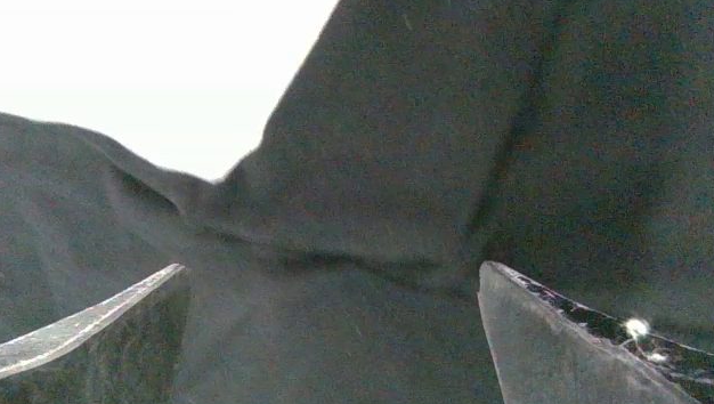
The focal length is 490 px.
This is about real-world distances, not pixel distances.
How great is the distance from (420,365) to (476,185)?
2.78 inches

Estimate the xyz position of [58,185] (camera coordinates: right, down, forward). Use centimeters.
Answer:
(-14.5, -0.8, 23.1)

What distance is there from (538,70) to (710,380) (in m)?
0.09

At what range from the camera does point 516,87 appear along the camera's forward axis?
138mm

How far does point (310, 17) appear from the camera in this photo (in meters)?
0.16

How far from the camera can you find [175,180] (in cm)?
19.9

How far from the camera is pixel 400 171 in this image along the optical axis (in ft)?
0.52

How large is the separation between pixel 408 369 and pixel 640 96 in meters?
0.12

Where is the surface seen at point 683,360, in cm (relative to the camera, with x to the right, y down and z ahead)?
(5.1, 2.5, 7.7)

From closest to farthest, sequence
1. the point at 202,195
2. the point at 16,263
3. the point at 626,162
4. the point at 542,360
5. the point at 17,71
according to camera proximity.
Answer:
1. the point at 542,360
2. the point at 626,162
3. the point at 202,195
4. the point at 17,71
5. the point at 16,263

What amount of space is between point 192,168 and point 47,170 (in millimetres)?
92

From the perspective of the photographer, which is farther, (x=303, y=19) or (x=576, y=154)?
(x=303, y=19)

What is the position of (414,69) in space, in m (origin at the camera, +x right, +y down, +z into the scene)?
(0.017, -0.039, 0.147)

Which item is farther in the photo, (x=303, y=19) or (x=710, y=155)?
(x=303, y=19)

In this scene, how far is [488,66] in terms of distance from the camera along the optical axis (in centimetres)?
13.9

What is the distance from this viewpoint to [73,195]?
0.750 feet

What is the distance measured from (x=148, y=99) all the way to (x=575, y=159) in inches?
6.15

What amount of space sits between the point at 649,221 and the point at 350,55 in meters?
0.10

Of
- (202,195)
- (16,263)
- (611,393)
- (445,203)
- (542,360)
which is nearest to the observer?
(611,393)

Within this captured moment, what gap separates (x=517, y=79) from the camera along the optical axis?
13.7 centimetres

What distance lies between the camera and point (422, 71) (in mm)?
147

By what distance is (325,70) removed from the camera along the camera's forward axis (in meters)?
0.16

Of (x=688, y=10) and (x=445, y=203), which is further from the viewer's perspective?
(x=445, y=203)
